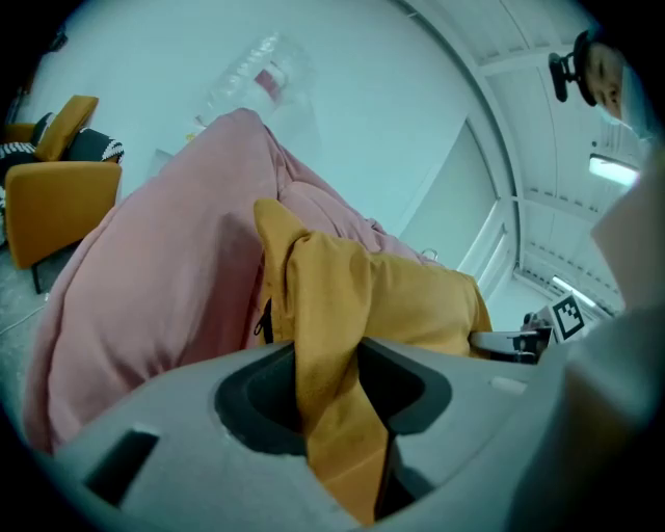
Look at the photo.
Q: What's farther from the viewpoint: the point at <286, 170> or the point at <194, 224>?
A: the point at <286, 170>
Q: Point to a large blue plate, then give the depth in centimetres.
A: This image doesn't seem to have a large blue plate in it.
Q: Where in the image can you see any yellow fabric?
A: <330, 386>
Q: Check whether the distance from the camera to the point at <330, 225> exceeds 50 cm.
A: nope
